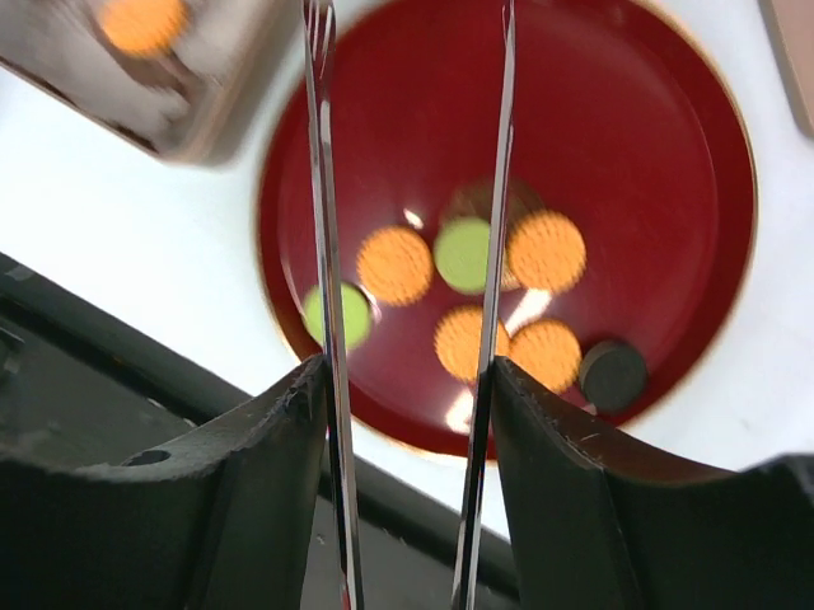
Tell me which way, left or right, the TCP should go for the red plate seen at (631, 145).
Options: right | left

right

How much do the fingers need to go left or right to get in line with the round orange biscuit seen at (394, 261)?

left: 10 millimetres

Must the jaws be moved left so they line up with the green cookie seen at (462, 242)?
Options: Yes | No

No

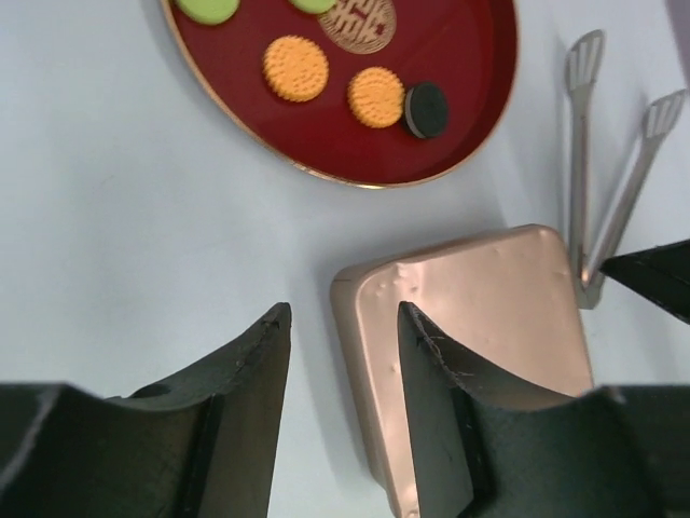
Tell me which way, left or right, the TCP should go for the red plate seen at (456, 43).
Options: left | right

right

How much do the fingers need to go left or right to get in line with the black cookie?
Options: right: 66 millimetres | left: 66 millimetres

right: 66 millimetres

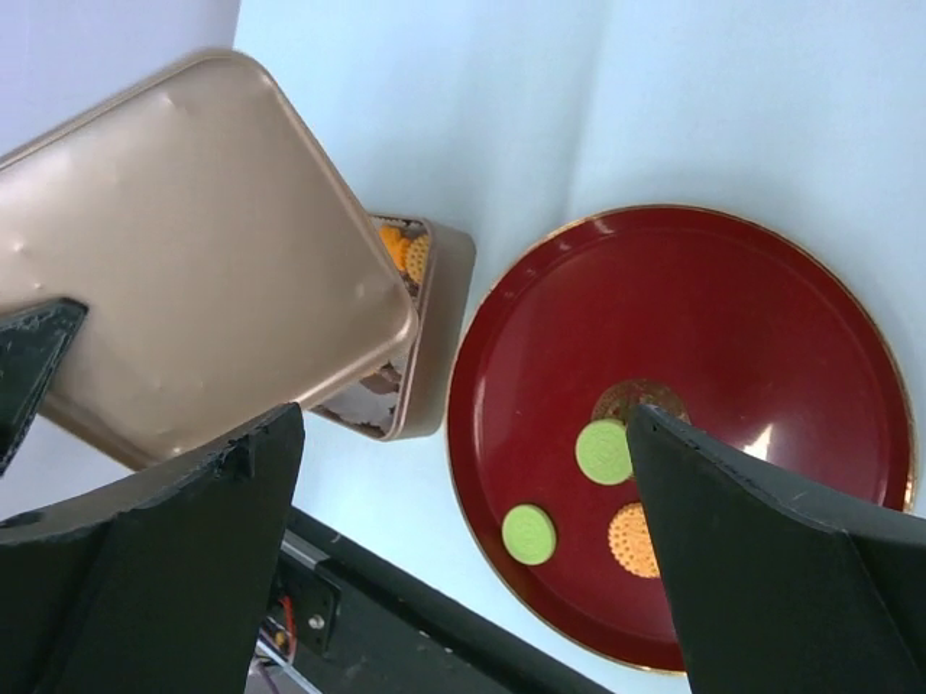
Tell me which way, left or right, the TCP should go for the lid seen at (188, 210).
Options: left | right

left

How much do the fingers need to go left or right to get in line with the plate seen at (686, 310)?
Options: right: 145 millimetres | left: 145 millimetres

right: 145 millimetres

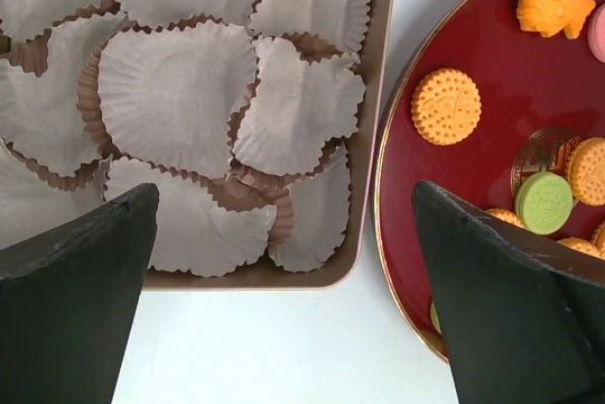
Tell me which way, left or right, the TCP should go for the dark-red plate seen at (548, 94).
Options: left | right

right

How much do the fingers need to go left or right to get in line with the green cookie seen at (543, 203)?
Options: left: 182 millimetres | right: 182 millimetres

right: 182 millimetres

